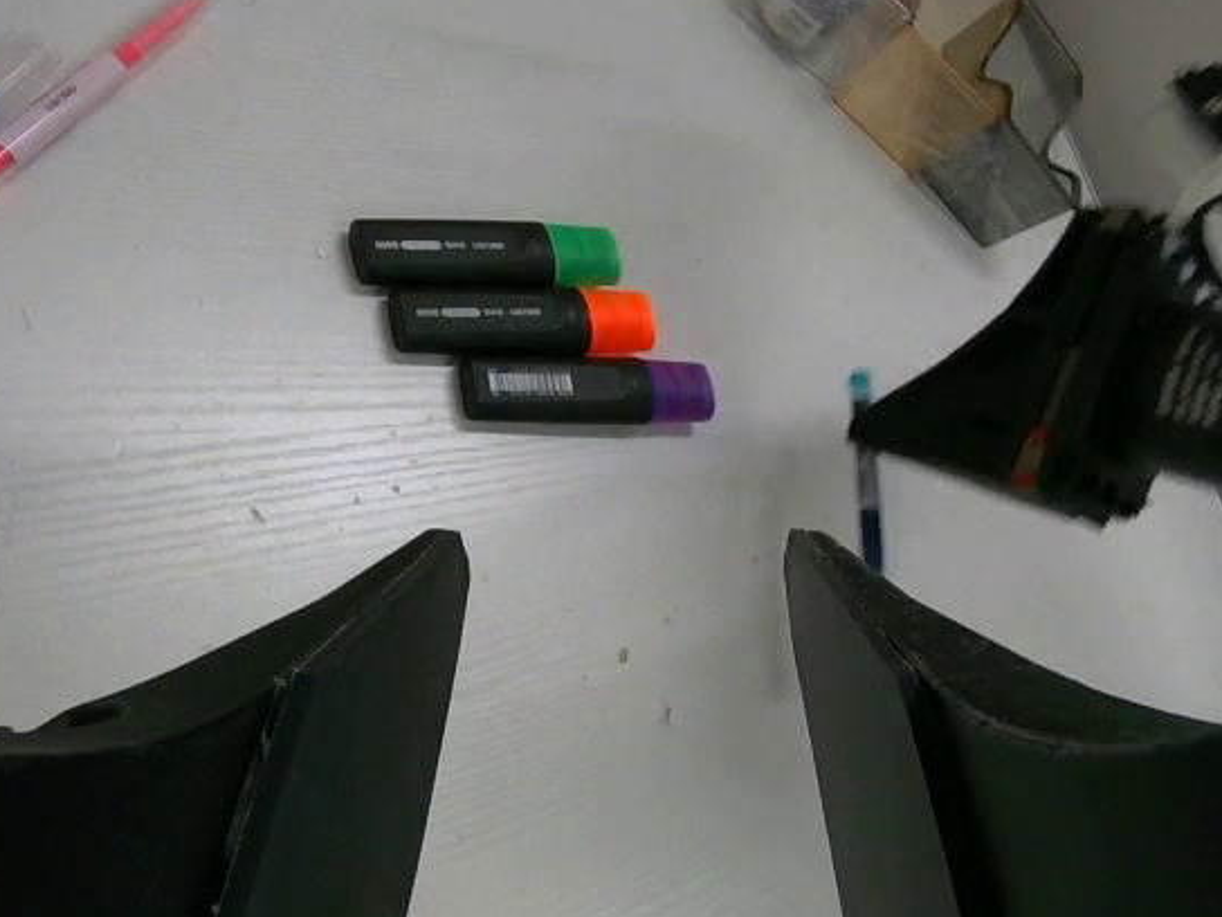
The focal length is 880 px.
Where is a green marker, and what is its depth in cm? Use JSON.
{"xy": [394, 252], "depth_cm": 29.8}
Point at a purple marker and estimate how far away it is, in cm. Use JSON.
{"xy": [504, 392], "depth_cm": 30.6}
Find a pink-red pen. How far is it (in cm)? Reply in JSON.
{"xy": [30, 133], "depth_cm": 24.8}
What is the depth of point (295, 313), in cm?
28.3
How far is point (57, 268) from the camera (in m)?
0.246
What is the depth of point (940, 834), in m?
0.069
